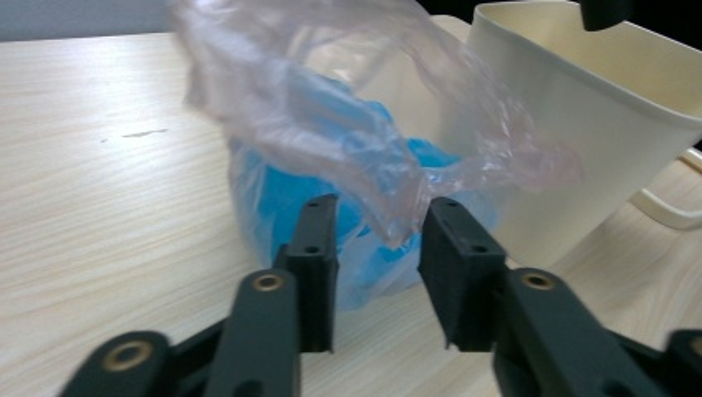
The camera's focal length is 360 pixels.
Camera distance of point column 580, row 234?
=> Roughly 253 mm.
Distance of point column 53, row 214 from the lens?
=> Roughly 239 mm.
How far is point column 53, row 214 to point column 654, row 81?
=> Roughly 460 mm.
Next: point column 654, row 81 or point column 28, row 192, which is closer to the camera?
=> Point column 28, row 192.
